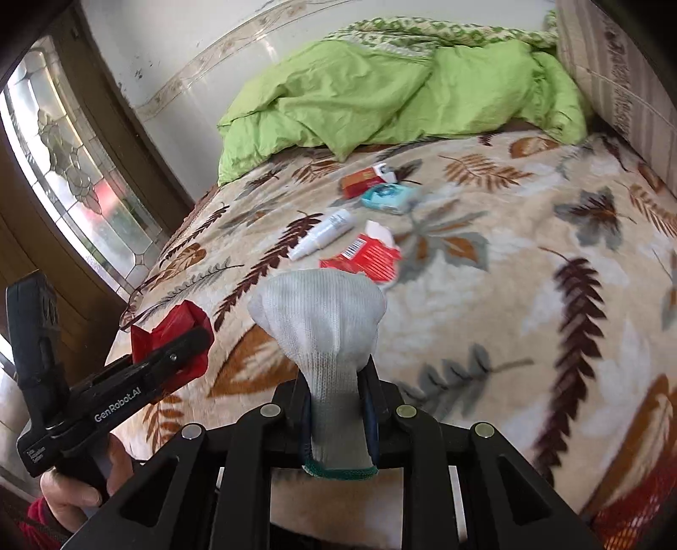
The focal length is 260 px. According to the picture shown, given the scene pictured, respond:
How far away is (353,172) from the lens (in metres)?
0.466

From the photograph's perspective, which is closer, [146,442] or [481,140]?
[146,442]

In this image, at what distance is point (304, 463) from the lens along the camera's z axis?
65 millimetres

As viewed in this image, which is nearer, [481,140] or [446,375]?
[446,375]

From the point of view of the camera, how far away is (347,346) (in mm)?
101

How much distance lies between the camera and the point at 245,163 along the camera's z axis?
666 mm

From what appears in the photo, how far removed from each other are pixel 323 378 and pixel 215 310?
0.922 feet

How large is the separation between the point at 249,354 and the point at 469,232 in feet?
0.913

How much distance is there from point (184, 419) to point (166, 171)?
1.138 meters

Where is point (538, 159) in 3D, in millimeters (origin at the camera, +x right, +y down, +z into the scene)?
(365, -236, 310)

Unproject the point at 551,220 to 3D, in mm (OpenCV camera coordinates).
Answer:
(266, -87, 224)

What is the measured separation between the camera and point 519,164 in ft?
1.044

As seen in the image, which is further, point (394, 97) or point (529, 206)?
point (394, 97)

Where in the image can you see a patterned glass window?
[76,169]

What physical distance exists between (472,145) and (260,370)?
0.545 m

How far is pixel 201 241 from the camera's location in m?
0.522

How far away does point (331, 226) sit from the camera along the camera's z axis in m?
0.329

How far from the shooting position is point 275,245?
0.386 metres
